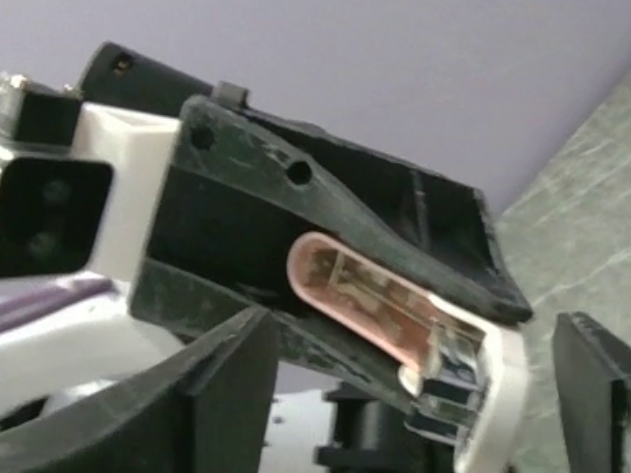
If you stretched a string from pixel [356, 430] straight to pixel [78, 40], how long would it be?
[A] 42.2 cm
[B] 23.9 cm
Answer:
A
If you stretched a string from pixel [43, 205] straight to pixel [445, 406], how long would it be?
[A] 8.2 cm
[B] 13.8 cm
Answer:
B
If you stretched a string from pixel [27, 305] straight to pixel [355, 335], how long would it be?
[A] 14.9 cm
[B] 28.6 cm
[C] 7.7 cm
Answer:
B
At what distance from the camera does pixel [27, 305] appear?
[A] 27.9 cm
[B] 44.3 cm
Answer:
B
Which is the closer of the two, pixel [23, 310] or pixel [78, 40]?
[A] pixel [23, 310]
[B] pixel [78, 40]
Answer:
A
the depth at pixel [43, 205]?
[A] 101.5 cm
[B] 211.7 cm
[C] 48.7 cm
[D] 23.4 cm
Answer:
D
